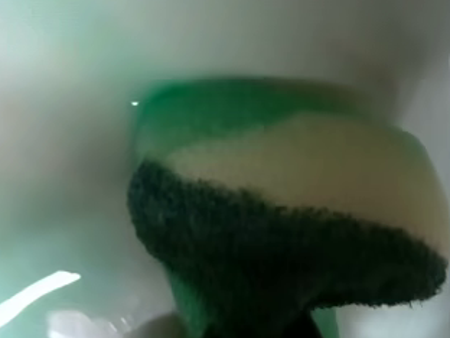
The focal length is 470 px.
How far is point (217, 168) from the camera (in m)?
0.073
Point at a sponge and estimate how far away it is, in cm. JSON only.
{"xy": [287, 202], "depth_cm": 7.5}
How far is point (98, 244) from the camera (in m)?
0.088
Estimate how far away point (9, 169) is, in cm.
7.5
